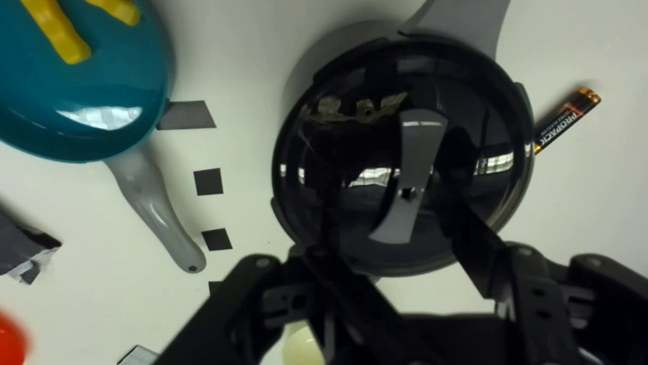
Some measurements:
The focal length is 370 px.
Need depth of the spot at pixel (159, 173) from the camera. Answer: Approximately 22.9 centimeters.
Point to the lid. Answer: (382, 147)
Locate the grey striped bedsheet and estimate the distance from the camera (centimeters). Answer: There isn't a grey striped bedsheet in this view.
